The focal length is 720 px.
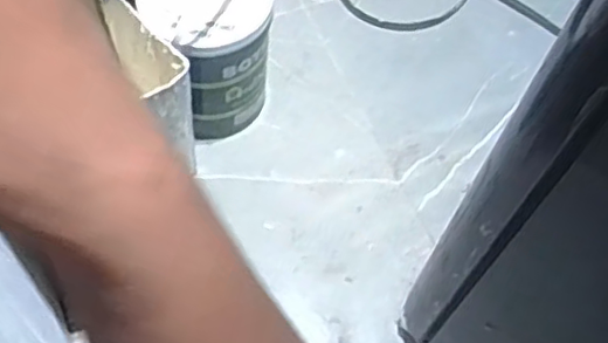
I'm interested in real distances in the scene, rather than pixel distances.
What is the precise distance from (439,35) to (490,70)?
0.096 m

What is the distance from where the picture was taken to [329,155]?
1004mm

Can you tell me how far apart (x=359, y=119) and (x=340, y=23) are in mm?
182

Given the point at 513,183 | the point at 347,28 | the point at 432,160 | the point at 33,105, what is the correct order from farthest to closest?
the point at 347,28 → the point at 432,160 → the point at 513,183 → the point at 33,105

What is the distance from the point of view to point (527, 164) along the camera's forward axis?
21.14 inches

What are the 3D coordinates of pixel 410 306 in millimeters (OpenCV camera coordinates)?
(125, 157, 860)

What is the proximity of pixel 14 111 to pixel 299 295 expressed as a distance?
78.0 centimetres

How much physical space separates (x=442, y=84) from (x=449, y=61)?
0.047 metres

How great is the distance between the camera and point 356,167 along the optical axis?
3.253ft

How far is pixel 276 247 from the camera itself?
3.086ft

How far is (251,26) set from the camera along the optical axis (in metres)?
0.864

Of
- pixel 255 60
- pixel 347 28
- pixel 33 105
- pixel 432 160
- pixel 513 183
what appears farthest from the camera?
pixel 347 28

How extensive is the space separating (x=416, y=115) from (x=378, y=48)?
13.3 cm

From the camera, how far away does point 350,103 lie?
3.433 ft

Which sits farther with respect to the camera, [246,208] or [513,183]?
[246,208]

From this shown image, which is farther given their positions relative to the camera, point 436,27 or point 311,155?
point 436,27

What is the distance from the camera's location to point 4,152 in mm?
153

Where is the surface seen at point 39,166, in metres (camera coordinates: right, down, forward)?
(-0.058, -0.001, 0.157)

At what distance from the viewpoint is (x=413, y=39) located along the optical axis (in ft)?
3.651

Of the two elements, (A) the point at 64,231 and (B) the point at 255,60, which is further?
(B) the point at 255,60

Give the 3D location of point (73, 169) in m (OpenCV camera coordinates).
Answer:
(-0.052, 0.000, 0.161)

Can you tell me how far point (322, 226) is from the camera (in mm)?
950

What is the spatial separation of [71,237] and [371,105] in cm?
89.9
